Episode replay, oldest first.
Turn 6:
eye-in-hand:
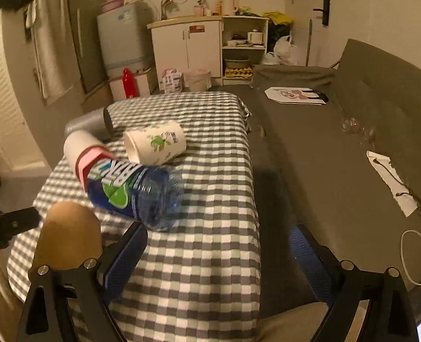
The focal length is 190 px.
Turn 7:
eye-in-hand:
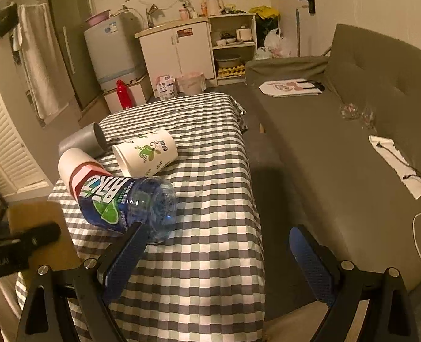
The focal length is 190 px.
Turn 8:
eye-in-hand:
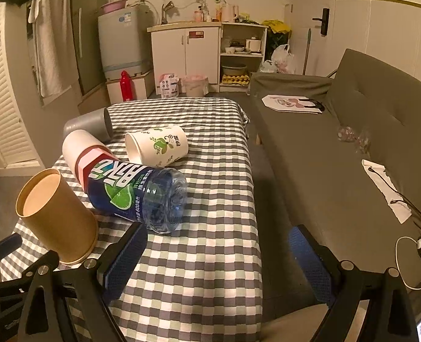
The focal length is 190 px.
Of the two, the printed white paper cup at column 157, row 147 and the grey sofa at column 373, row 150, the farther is the grey sofa.
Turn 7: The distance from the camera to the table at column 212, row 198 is 22.8 cm.
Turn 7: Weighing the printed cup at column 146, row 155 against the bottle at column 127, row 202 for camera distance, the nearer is the bottle.
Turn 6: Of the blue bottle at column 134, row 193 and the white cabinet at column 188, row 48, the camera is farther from the white cabinet.
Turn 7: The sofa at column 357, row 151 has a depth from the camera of 51.0 cm.
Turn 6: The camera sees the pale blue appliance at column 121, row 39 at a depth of 137.8 cm.
